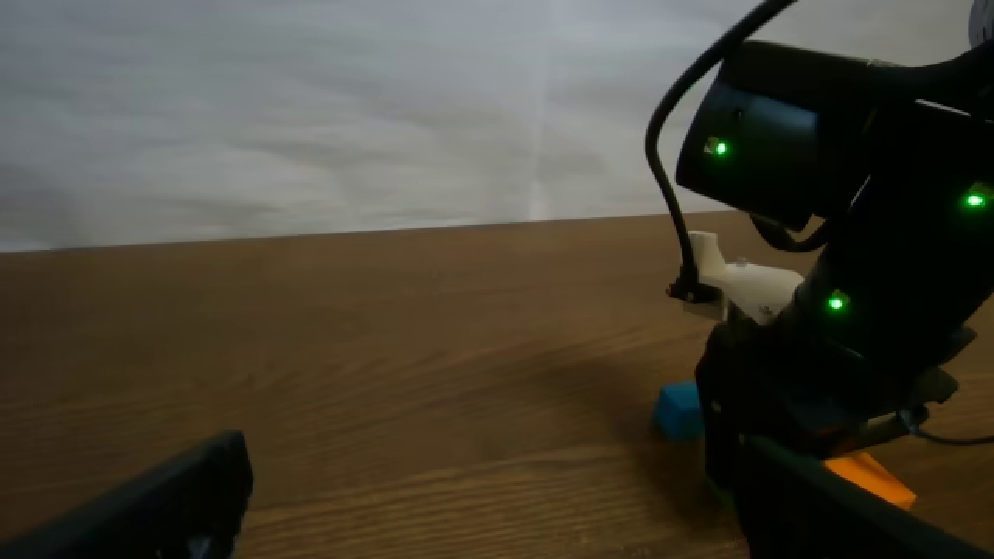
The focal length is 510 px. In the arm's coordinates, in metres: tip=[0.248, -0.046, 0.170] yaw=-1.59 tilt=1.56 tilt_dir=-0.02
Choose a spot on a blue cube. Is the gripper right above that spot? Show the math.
Blue cube: at (677, 406)
Going straight down, the gripper lands: below the image
Gap right in the image ≈ 0.127 m
Gap up in the image ≈ 0.206 m
Image right, in the arm's axes = (cos(yaw), sin(yaw)) = (cos(-1.59), sin(-1.59)) = (-0.019, -1.000)
Image up, in the arm's axes = (-sin(yaw), cos(yaw)) = (1.000, -0.019)
Move = gap right × image right + gap up × image up = 0.127 × (-0.019, -1.000) + 0.206 × (1.000, -0.019) = (0.204, -0.131) m
Goal = tip + move = (0.248, -0.046) + (0.204, -0.131) = (0.452, -0.177) m
Distance to move = √(0.204² + (-0.131)²) = 0.242 m
Lined up (within 0.02 m)? 0.242 ≥ 0.02, so no
